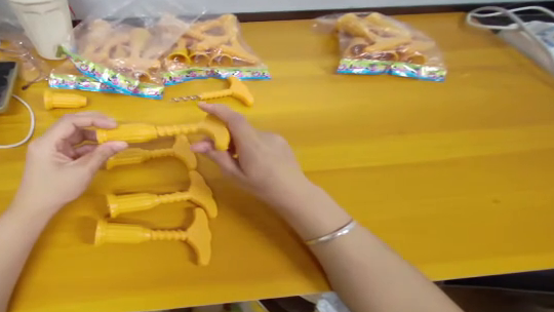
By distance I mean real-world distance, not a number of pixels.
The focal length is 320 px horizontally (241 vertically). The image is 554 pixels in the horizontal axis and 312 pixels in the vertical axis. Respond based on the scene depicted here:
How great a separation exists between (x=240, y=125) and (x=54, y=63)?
0.35 metres

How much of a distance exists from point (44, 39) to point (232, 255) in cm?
45.6

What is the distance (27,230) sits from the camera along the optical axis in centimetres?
22.3

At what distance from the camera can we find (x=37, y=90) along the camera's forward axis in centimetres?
39.6

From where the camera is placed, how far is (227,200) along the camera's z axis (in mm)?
371

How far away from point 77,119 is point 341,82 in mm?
421

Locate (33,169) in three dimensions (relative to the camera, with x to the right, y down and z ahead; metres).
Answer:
(-0.203, 0.015, 0.227)

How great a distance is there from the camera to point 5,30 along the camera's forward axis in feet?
1.42

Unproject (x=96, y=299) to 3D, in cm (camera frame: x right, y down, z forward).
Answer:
(-15.8, 17.5, 25.4)

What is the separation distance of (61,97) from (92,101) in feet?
0.14

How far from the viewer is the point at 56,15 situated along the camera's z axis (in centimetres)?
38.1

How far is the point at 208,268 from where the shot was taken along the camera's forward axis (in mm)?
309

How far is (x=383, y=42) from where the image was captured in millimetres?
588

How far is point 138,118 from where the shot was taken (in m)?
0.42

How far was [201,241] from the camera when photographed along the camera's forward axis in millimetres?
317

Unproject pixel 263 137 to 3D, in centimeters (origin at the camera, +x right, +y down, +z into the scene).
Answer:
(-1.3, -2.1, 29.6)
